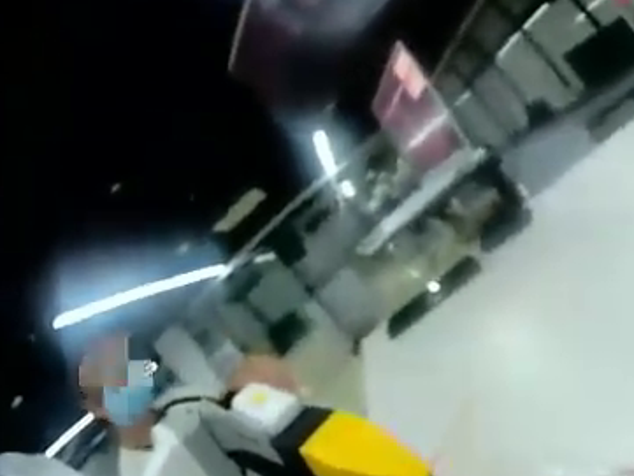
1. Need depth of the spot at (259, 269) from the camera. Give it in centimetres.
450.6
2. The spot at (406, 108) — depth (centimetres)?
71.7
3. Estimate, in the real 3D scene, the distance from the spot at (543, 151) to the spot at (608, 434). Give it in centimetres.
243.0
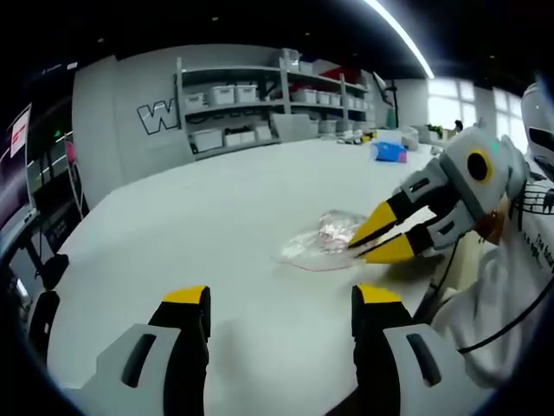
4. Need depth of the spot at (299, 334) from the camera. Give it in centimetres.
11.0
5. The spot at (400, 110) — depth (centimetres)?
396.9
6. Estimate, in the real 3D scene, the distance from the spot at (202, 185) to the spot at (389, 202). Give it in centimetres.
47.8
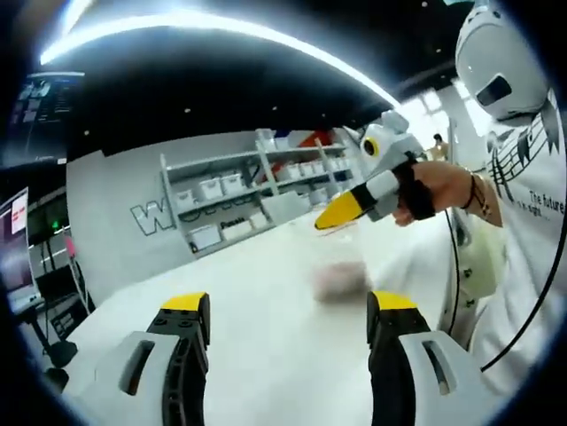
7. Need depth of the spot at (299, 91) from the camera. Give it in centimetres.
301.5
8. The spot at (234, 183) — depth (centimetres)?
247.1
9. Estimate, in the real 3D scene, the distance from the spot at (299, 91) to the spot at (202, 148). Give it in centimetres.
208.3
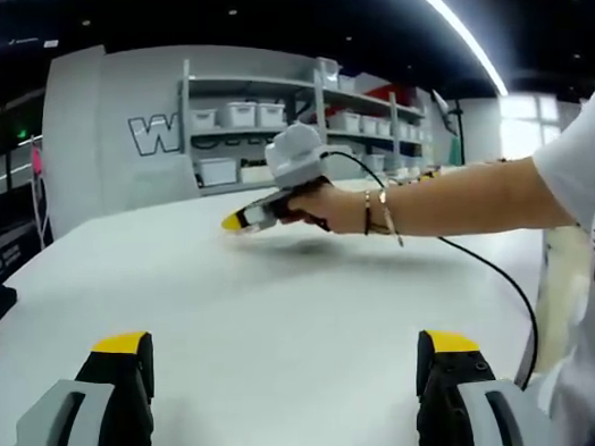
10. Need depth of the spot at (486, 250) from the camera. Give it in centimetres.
27.7
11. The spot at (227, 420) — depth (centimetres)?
9.1
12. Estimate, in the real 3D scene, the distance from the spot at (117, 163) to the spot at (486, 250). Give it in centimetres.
286.2
